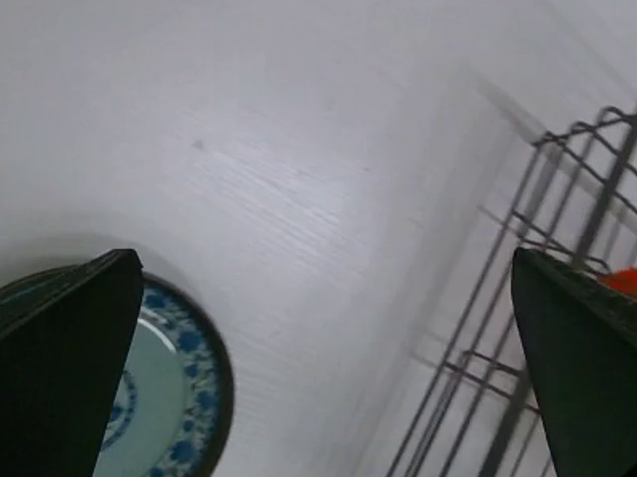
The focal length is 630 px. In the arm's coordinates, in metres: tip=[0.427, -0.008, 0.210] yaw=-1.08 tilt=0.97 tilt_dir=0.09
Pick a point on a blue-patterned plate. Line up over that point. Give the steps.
Blue-patterned plate: pixel (170, 420)
Going straight down, the gripper lands at: (150, 217)
Offset right in the image ≈ 0.007 m
Offset up in the image ≈ -0.108 m
Image right, in the arm's axes = (cos(yaw), sin(yaw)) = (cos(-1.08), sin(-1.08)) = (0.471, -0.882)
Image up, in the arm's axes = (-sin(yaw), cos(yaw)) = (0.882, 0.471)
Move = offset right × image right + offset up × image up = 0.007 × (0.471, -0.882) + (-0.108) × (0.882, 0.471) = (-0.092, -0.057) m
New position = tip + move = (0.427, -0.008) + (-0.092, -0.057) = (0.335, -0.065) m
Distance to move = √((-0.092)² + (-0.057)²) = 0.108 m
Already lined up (within 0.02 m)? 0.108 ≥ 0.02, so no
